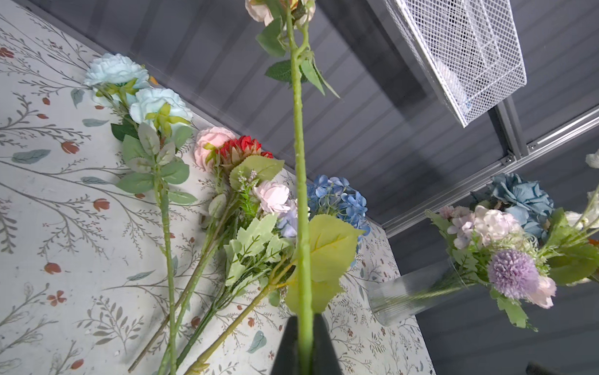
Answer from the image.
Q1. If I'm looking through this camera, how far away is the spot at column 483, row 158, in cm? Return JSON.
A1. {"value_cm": 72}

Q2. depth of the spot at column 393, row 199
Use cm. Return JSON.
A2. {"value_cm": 82}

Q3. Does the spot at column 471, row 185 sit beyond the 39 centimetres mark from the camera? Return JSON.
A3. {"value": true}

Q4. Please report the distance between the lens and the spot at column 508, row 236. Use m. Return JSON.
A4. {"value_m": 0.39}

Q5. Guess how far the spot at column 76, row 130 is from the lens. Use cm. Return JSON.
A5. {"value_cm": 30}

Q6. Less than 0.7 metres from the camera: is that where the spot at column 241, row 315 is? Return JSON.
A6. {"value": true}

